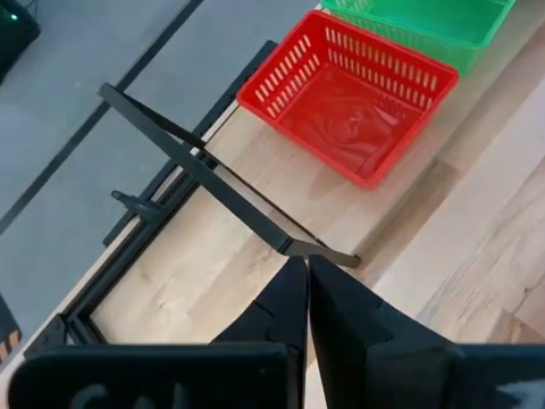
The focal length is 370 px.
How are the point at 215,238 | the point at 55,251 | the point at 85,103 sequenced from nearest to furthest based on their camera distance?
the point at 215,238 → the point at 55,251 → the point at 85,103

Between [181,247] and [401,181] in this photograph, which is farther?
[181,247]

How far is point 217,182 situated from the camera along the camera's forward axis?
0.720 ft

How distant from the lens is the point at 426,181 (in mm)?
359

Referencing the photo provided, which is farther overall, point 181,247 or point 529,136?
point 181,247

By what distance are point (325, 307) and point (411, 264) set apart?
0.285 m

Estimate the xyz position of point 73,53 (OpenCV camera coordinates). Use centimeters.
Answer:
(-112.7, -85.1, 206.3)

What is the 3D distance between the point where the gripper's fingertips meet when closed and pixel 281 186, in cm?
25.1

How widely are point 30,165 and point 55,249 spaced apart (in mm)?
543

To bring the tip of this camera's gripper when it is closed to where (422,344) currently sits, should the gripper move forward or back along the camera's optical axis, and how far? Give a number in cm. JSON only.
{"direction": "back", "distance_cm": 5.3}

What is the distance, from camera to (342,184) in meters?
0.340

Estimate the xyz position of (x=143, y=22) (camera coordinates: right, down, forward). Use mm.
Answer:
(-686, -970, 1949)

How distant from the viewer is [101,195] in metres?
1.653

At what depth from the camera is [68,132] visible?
186.6 cm

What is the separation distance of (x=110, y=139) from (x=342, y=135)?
1642 mm

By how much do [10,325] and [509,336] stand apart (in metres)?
1.908

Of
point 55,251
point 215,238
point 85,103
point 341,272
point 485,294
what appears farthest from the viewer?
point 85,103

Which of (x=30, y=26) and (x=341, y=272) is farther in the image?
(x=30, y=26)

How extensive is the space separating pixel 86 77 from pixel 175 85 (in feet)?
1.982

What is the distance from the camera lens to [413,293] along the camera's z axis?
33.0cm

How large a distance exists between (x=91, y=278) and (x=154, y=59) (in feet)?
5.441

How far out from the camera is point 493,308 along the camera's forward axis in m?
0.307

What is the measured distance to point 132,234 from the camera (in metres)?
0.426

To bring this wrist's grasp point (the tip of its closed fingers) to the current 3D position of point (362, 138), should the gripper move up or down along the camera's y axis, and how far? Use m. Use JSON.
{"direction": "up", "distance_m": 0.084}

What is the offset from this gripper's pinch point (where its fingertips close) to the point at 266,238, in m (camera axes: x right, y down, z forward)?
(-0.013, -0.002, 0.091)

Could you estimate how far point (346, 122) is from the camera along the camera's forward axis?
0.364 metres

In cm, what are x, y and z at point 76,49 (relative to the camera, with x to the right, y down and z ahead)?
(-111.2, -88.0, 207.1)
